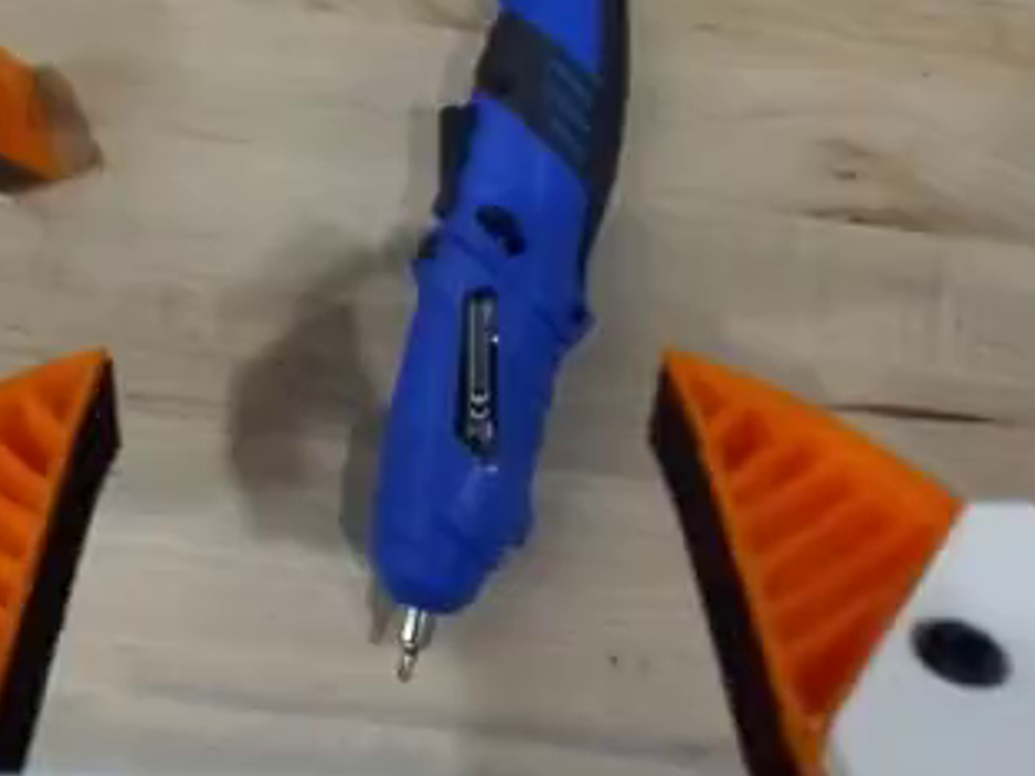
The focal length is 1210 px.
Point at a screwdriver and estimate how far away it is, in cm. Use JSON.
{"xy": [505, 276], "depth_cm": 35.5}
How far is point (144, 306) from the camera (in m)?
0.40
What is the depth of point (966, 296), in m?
0.40
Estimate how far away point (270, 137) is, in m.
0.40
